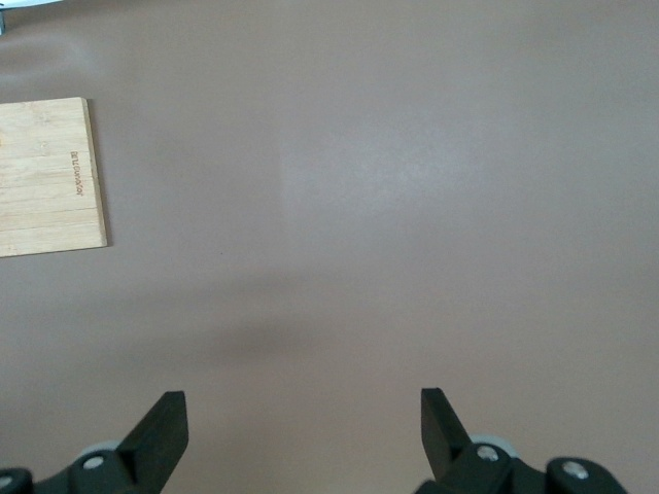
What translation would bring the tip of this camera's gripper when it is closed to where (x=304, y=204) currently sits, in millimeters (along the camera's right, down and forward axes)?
(-34, -132, 489)

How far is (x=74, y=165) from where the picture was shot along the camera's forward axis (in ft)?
2.058

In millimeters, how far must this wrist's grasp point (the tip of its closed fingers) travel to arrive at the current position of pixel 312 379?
540

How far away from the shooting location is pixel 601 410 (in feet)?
2.259

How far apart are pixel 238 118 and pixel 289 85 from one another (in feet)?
0.322

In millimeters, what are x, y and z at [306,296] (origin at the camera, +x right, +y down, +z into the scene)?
(-42, 80, 666)

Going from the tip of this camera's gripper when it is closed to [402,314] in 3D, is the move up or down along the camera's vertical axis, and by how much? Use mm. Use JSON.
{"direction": "down", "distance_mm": 51}

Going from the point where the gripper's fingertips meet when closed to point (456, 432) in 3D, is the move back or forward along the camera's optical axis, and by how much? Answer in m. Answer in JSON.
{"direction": "back", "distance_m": 0.048}

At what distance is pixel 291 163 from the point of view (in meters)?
0.647

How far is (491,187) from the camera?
0.654 m

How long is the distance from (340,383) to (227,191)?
1.224 feet

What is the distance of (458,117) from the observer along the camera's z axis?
2.112 feet

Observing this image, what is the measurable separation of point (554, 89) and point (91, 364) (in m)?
0.896

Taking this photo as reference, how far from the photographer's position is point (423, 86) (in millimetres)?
639

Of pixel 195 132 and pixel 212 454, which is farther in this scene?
pixel 212 454

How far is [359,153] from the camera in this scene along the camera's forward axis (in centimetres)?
64.7

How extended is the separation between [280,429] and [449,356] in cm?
31.6

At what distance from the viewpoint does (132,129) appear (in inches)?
25.14

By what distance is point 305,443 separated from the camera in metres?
0.687

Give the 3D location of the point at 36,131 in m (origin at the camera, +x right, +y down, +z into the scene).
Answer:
(-0.465, -0.185, 0.621)

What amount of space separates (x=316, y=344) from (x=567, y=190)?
1.608 feet

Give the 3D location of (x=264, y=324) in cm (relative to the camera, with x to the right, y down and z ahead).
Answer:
(-11.4, 12.8, 66.9)

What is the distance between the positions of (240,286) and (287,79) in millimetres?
345

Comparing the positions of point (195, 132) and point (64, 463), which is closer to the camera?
point (195, 132)

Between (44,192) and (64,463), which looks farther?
(64,463)
